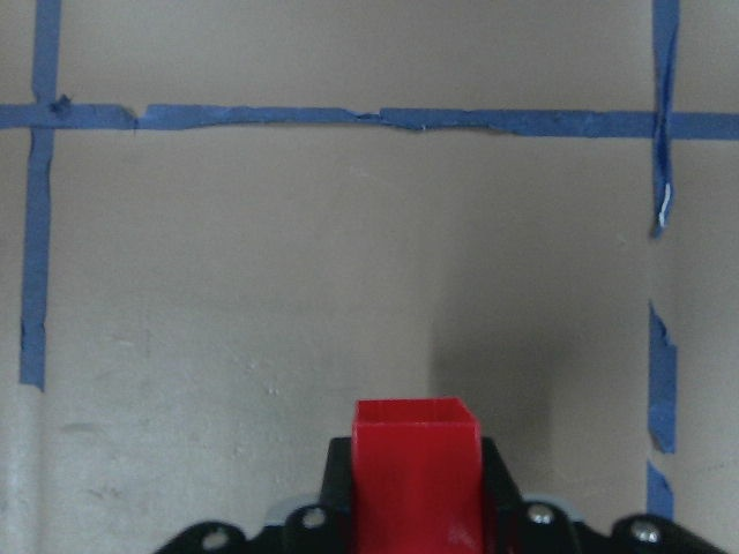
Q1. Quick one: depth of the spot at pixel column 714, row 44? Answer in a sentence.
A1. Its depth is about 20 cm.

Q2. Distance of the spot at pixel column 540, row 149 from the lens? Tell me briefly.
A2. Around 20 cm.

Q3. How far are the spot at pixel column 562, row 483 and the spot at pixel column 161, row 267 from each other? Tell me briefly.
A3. Approximately 17 cm.

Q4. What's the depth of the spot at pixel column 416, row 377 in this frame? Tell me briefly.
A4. 20 cm.

